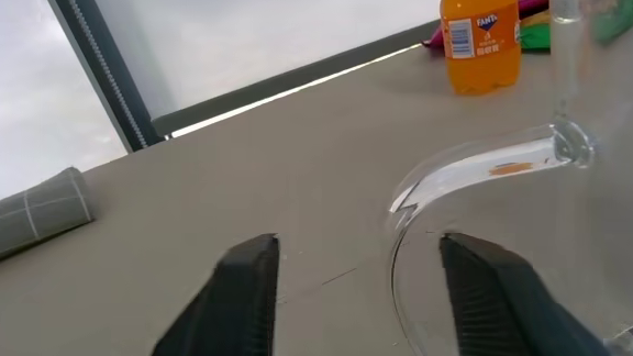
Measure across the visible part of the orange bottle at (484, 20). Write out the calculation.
Real size ≈ 5.7 cm
Opposite edges: (442, 24), (518, 18)
Apparent size = √((518 − 442)² + (24 − 18)²) = 76 px
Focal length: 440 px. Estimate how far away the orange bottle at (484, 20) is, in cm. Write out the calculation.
Depth = focal length × real size / apparent size = 440 × 5.7 / 76 = 33.0 cm
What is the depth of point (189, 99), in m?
0.668
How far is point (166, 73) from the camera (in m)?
0.647
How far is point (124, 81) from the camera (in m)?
0.627
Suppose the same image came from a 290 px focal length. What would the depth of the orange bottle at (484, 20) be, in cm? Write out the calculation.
Depth = focal length × real size / apparent size = 290 × 5.7 / 76 = 21.8 cm
